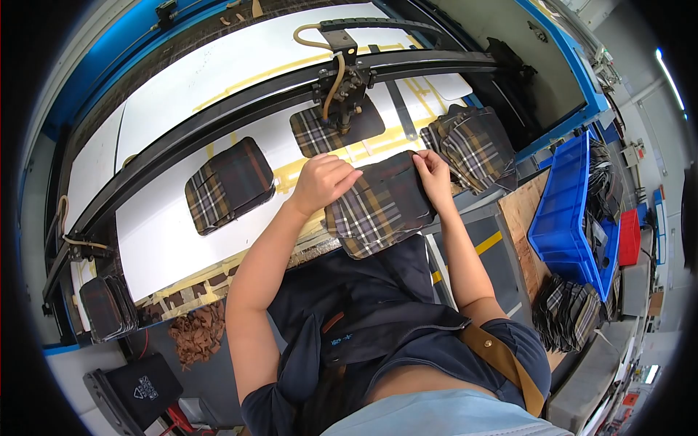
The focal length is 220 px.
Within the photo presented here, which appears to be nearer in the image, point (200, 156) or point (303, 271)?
point (200, 156)

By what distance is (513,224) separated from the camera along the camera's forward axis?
52.5cm

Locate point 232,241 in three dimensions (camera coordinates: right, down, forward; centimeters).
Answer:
(-25.1, 4.9, 38.8)

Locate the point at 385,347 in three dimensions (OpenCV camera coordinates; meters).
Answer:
(0.037, 0.190, 0.284)

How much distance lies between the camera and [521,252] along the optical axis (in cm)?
51.0

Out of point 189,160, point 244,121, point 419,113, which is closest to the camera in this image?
point 244,121

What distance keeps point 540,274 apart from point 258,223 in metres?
0.782

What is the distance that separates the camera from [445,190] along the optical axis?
40.8cm

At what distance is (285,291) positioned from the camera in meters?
0.603

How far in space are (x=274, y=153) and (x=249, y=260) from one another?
23.0 cm

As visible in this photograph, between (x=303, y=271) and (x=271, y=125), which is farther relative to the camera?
(x=303, y=271)

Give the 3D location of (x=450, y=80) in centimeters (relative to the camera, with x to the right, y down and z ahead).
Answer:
(26.6, -40.1, 52.8)

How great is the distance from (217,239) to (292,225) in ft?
0.577

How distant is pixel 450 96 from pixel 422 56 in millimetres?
213

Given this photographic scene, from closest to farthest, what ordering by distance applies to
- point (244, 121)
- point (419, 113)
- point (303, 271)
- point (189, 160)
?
point (244, 121) < point (189, 160) < point (419, 113) < point (303, 271)

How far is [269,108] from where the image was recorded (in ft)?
1.018

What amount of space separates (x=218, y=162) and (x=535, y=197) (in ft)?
2.876

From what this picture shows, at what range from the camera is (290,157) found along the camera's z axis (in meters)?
0.439

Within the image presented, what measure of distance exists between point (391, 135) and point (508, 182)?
1.106ft

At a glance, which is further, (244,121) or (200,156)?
(200,156)

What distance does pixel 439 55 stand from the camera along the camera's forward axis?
365 mm

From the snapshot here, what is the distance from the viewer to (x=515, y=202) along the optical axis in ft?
1.749

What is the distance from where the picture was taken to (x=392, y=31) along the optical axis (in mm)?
574
